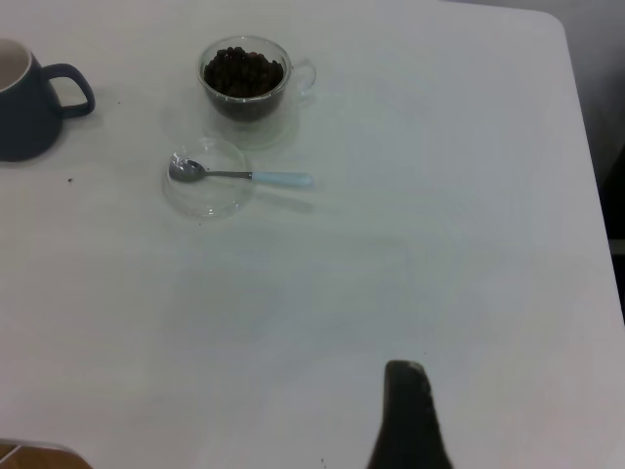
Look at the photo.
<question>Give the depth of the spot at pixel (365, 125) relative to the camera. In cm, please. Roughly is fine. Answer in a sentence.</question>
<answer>It's about 61 centimetres away.</answer>
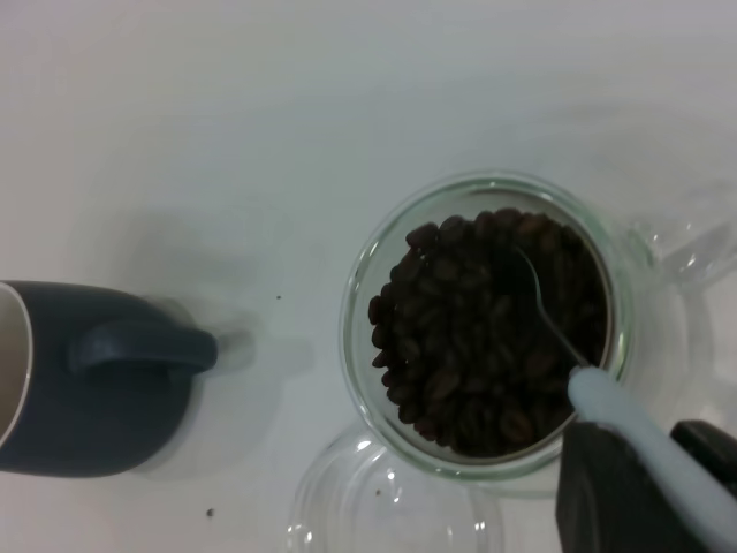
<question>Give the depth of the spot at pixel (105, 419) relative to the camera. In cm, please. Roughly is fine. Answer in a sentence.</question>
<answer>It's about 31 centimetres away.</answer>
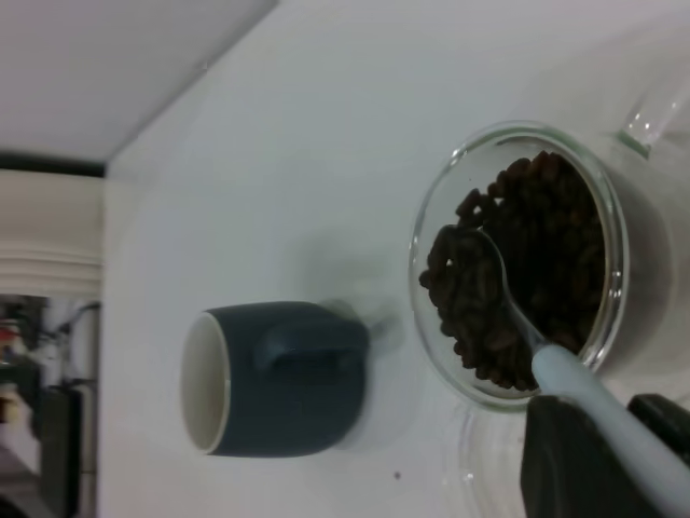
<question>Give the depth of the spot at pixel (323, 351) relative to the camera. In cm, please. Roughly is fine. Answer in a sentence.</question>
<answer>It's about 33 centimetres away.</answer>
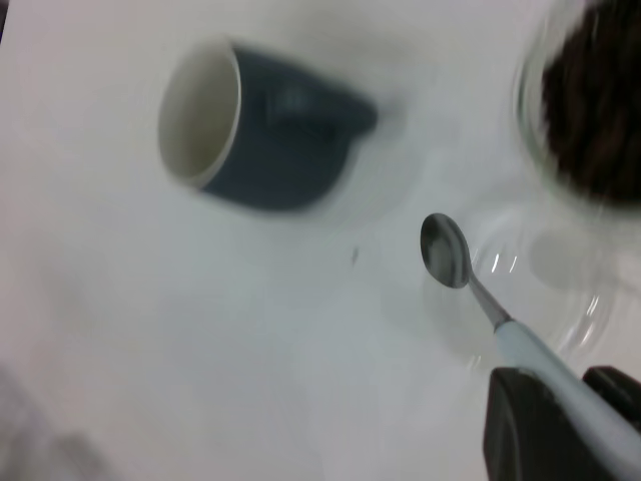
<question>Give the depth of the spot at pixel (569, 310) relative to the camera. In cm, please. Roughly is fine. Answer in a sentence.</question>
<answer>It's about 27 centimetres away.</answer>
